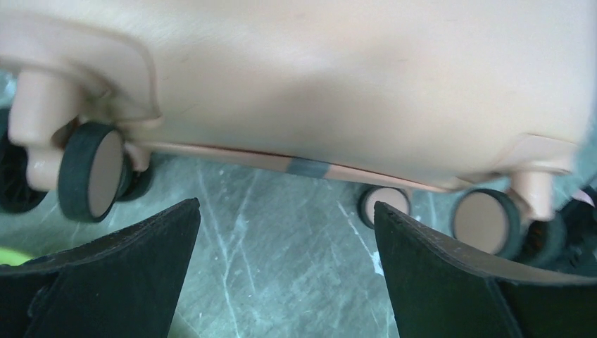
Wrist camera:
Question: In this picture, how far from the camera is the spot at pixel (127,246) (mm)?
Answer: 88 mm

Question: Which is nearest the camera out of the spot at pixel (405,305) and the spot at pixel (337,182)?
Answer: The spot at pixel (405,305)

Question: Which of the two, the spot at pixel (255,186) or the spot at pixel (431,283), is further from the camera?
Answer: The spot at pixel (255,186)

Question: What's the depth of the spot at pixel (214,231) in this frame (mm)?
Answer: 339 mm

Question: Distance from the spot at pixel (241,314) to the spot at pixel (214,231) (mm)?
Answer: 99 mm

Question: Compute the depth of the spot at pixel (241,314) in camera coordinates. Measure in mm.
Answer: 340 mm

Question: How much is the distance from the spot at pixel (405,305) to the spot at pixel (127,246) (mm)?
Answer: 93 mm

